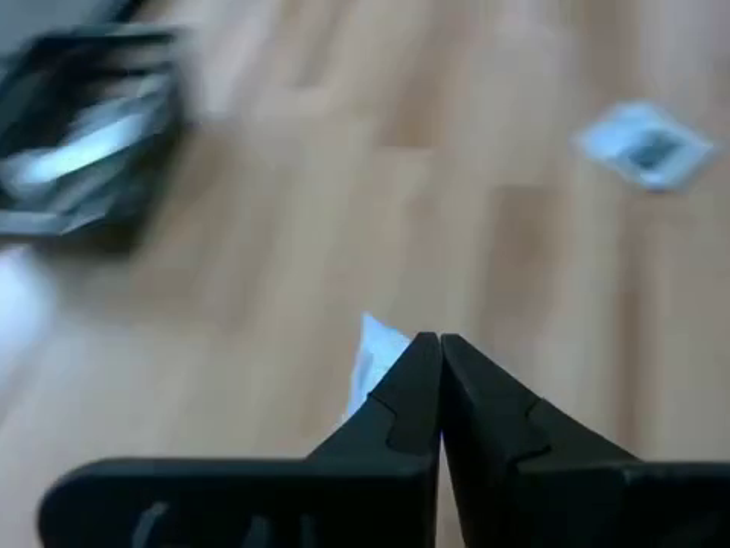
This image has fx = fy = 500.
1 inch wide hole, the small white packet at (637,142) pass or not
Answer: nope
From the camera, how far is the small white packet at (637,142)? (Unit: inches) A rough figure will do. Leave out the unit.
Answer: 12
